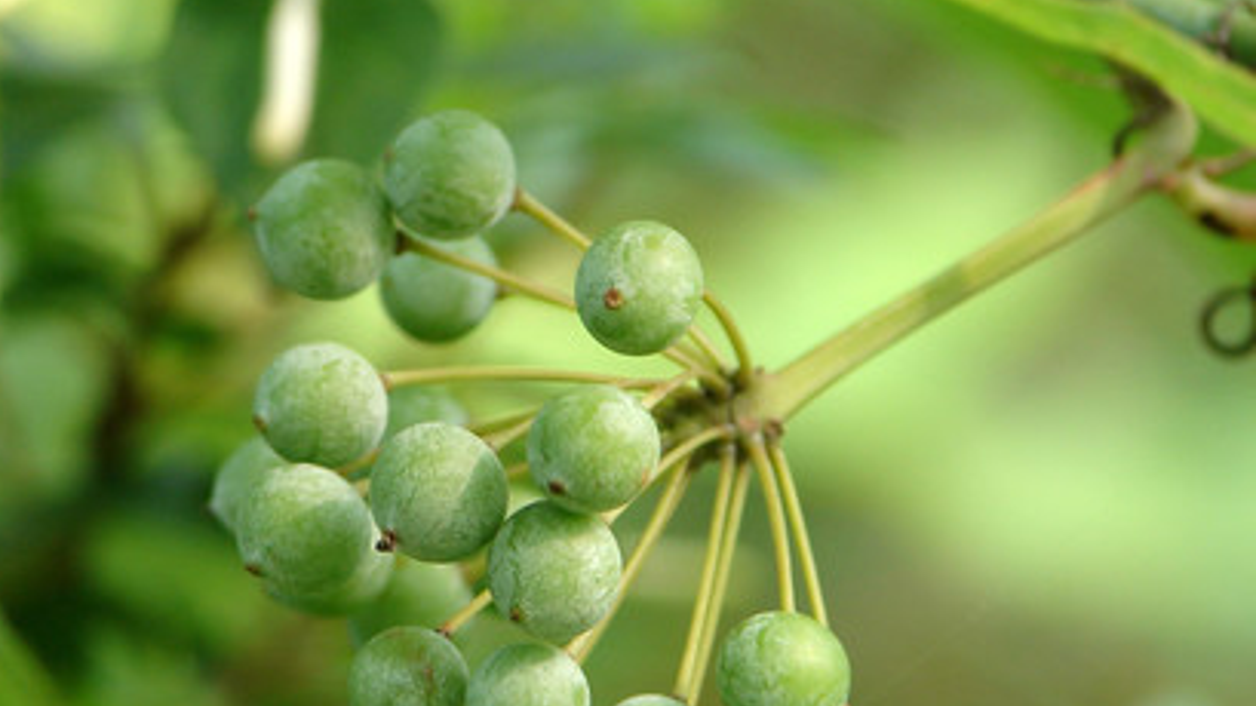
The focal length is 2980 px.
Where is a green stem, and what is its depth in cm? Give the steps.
Pixel: (984, 265)
Edges: (760, 409), (1196, 130)
Apparent size = √((1196 − 760)² + (409 − 130)²) = 518 px
True size ≈ 3.1 cm
Depth = focal length × true size ÷ apparent size = 2980 × 3.1 ÷ 518 = 17.8 cm
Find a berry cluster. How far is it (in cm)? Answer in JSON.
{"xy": [551, 560], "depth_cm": 16.7}
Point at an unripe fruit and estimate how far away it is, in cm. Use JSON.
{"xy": [554, 572], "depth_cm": 16.6}
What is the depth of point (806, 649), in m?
0.169
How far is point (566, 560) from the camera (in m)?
0.167
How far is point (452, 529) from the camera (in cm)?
16.9
